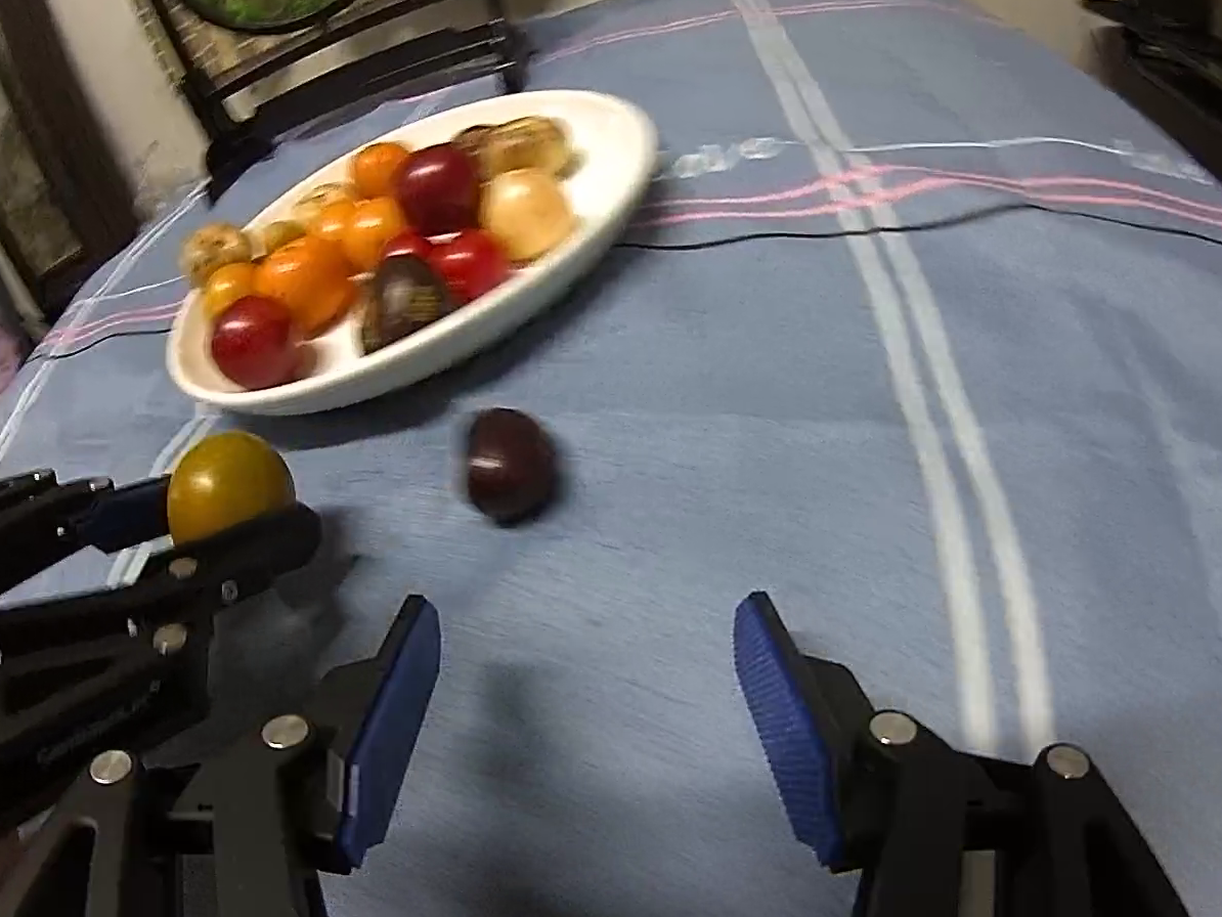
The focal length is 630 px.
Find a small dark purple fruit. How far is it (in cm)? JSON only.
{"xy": [510, 451], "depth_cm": 16.9}
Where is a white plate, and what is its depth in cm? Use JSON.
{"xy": [612, 137], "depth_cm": 27.8}
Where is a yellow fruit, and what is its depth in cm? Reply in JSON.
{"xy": [231, 479], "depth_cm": 14.7}
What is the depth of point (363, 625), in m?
0.167
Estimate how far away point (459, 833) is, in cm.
12.3
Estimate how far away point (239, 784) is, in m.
0.061
